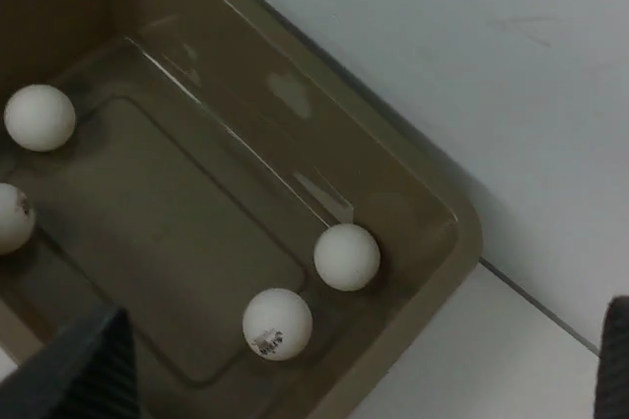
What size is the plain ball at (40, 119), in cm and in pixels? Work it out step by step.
Actual size ≈ 4.0 cm
Endpoints: (40, 85), (40, 151)
Apparent size = 151 − 85 = 66 px
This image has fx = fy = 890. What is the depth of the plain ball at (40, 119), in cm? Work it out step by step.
Depth = focal length × actual size ÷ apparent size = 890 × 4.0 ÷ 66 = 53.9 cm
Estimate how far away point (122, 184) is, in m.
0.563
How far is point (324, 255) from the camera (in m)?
0.538
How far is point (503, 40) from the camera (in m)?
0.447
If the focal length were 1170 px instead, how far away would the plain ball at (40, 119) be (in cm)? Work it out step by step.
Depth = focal length × actual size ÷ apparent size = 1170 × 4.0 ÷ 66 = 70.9 cm
